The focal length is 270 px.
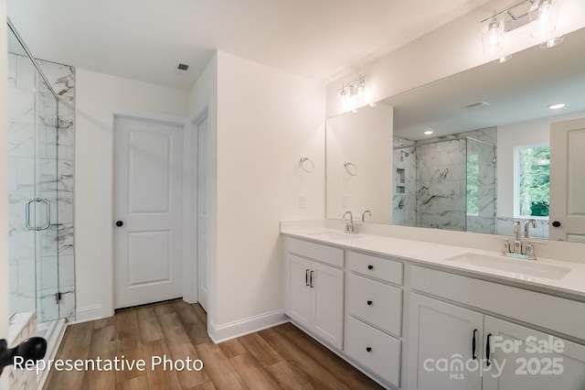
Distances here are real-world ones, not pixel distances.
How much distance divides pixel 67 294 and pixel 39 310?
29cm

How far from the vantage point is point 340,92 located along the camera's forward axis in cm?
269

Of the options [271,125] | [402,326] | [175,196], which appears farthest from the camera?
[175,196]

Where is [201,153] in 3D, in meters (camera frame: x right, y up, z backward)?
(-1.02, 0.47, -3.03)

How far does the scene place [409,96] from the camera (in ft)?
6.88

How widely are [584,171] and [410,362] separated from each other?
134cm

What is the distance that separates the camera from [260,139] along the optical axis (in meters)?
2.46

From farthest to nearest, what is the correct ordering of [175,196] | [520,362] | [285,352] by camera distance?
1. [175,196]
2. [285,352]
3. [520,362]

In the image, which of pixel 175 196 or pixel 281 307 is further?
pixel 175 196

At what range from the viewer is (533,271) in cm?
141

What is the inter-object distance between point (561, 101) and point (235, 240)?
2313mm

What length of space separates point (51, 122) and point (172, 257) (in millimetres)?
1715

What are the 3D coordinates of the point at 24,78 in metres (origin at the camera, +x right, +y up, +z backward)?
(-1.98, 0.86, -1.98)

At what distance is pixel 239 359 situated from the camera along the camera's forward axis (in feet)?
6.56

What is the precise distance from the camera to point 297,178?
269 cm

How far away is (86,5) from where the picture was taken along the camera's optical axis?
1.72 meters

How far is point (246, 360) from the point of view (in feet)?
6.52

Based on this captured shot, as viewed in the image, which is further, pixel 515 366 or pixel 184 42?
pixel 184 42

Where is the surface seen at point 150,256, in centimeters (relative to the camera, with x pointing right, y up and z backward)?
(-157, -68, -298)

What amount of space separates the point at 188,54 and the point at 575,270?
292 cm

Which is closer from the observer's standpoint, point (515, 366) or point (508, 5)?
point (515, 366)

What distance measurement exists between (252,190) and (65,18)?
1.77 metres

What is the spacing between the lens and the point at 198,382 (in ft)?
5.74
